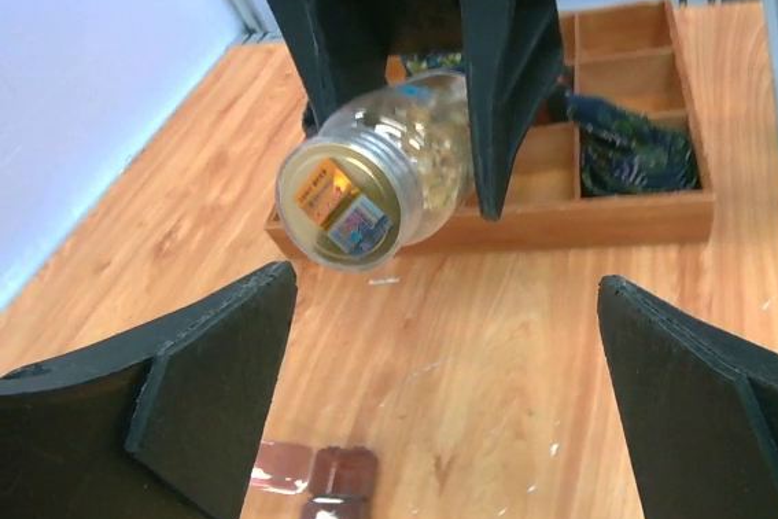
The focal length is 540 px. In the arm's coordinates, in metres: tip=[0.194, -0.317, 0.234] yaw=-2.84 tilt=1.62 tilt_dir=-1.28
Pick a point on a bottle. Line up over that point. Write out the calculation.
Bottle: pixel (371, 187)
Spot straight below the gripper: (557, 502)
Error right in the picture ~ -0.012 m
Error up in the picture ~ 0.013 m
Picture right, in the arm's axes = (cos(yaw), sin(yaw)) = (cos(-2.84), sin(-2.84)) = (-0.955, -0.297)
Picture up, in the arm's axes = (-sin(yaw), cos(yaw)) = (0.297, -0.955)
Move = error right * picture right + error up * picture up = -0.012 * (-0.955, -0.297) + 0.013 * (0.297, -0.955) = (0.015, -0.009) m
New position = tip + move = (0.194, -0.317) + (0.015, -0.009) = (0.209, -0.326) m
Length of the move = sqrt(0.015**2 + (-0.009)**2) = 0.017 m
Lined up before the move (within 0.02 m)? 0.017 < 0.02, so yes
